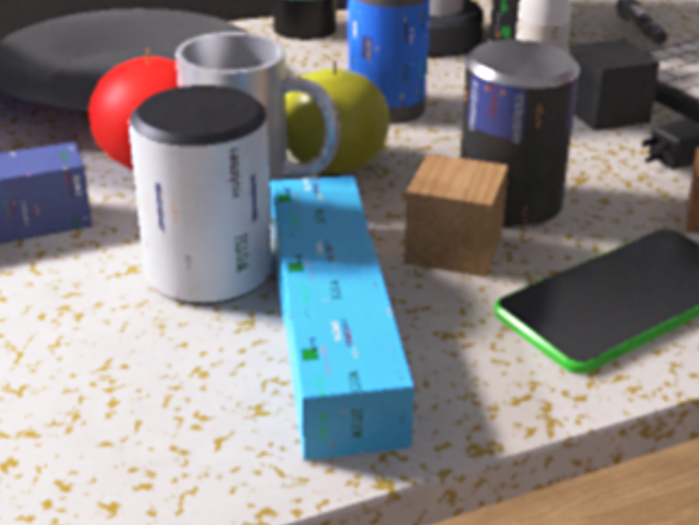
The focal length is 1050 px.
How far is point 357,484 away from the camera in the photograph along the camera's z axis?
0.503 m

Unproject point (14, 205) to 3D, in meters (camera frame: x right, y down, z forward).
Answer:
(-0.203, -0.036, 0.668)

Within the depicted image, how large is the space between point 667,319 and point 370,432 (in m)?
0.198

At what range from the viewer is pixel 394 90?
0.811m

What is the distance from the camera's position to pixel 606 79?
797mm

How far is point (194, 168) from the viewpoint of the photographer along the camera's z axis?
0.570m

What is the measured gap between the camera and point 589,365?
56.4 cm

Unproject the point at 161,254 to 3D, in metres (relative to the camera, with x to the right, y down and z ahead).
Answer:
(-0.105, -0.005, 0.608)

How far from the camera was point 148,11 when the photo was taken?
0.964 m

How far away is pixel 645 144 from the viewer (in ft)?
2.503

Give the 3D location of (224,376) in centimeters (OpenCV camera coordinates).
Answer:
(-6.5, 6.0, 57.0)

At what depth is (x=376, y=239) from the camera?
684 millimetres

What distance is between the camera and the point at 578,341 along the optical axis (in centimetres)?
57.9
